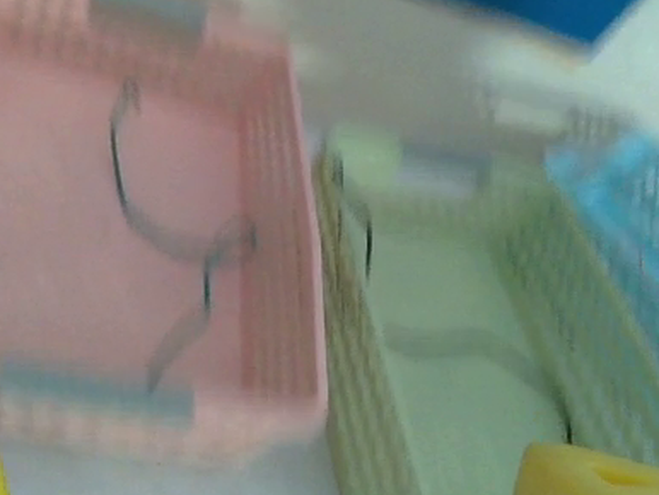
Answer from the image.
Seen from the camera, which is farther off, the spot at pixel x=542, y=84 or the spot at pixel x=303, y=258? spot at pixel x=542, y=84
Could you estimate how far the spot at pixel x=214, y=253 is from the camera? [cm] 42.5
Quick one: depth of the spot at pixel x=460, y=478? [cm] 41.9
